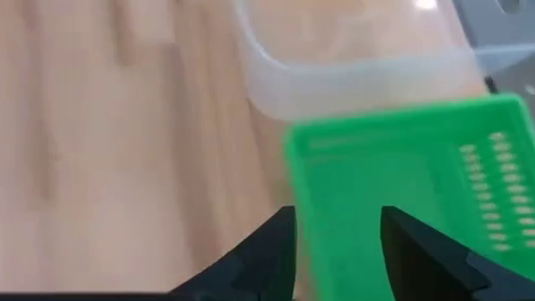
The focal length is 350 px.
Determine the axial distance between the fingertips and the green basket at (431, 205). (Unit: cm)
Roughly 12.0 cm
gripper has to go right for the green basket at (431, 205)? Yes or no?
Yes
